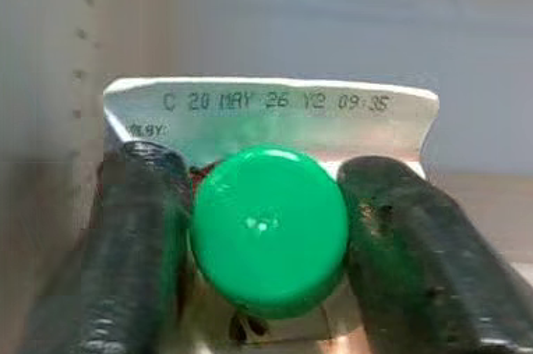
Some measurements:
* **the green cap at (x=268, y=212) breadth (inches):** 0.9
* **the green cap at (x=268, y=212) depth from viewpoint (inches):** 3.5
